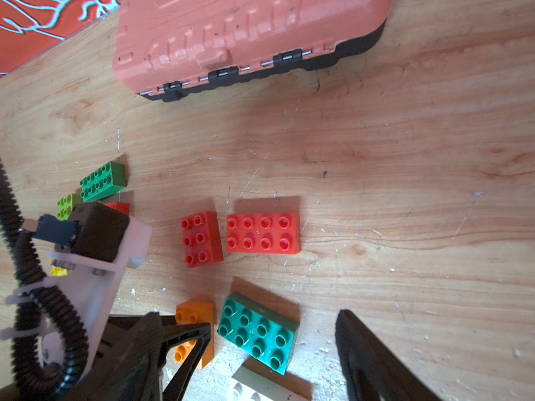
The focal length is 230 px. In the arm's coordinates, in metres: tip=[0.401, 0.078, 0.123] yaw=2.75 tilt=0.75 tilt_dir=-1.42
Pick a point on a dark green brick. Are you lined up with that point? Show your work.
Dark green brick: pixel (261, 331)
Going straight down, the gripper lands at: (306, 280)
Error right in the image ≈ -0.032 m
Error up in the image ≈ -0.037 m
Image right, in the arm's axes = (cos(yaw), sin(yaw)) = (cos(2.75), sin(2.75)) = (-0.924, 0.382)
Image up, in the arm's axes = (-sin(yaw), cos(yaw)) = (-0.382, -0.924)
Move = error right * image right + error up * image up = -0.032 * (-0.924, 0.382) + (-0.037) * (-0.382, -0.924) = (0.044, 0.022) m
Target = tip + move = (0.401, 0.078) + (0.044, 0.022) = (0.445, 0.100) m
Length of the move = sqrt(0.044^2 + 0.022^2) = 0.049 m
Lined up (within 0.02 m)? 0.049 >= 0.02, so no
